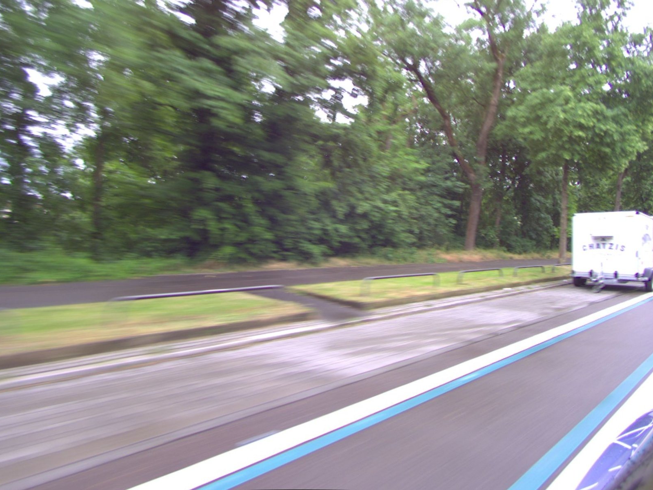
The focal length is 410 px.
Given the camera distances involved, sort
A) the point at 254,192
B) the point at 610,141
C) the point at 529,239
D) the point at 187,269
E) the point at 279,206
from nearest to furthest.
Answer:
the point at 187,269 < the point at 254,192 < the point at 279,206 < the point at 610,141 < the point at 529,239

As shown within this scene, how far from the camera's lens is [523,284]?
13963 millimetres

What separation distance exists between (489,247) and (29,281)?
28985 mm

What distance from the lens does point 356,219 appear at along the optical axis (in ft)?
55.7

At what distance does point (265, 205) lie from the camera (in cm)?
1388

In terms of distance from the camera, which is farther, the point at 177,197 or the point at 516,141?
the point at 516,141

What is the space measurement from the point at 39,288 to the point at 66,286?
1.66 ft

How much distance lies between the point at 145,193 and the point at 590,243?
1527 centimetres

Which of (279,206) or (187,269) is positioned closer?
(187,269)

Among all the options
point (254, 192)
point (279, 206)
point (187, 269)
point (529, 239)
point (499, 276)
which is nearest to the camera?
point (187, 269)

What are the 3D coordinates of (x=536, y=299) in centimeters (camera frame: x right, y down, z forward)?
(555, 139, 1118)

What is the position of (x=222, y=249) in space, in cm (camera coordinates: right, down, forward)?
(-334, 14, 1276)

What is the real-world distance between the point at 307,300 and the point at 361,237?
960cm

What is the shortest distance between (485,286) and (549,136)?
39.1 ft

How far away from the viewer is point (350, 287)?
9.96 m

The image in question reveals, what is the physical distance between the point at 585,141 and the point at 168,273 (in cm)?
2123

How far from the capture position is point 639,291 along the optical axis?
44.1 ft

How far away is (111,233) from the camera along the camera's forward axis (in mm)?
24619

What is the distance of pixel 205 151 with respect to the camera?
13498 mm

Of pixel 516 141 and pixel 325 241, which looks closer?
pixel 325 241

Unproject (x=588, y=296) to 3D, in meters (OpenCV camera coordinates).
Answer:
(7.39, 1.40, 12.02)

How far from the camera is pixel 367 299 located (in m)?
8.68

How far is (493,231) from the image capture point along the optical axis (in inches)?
1122
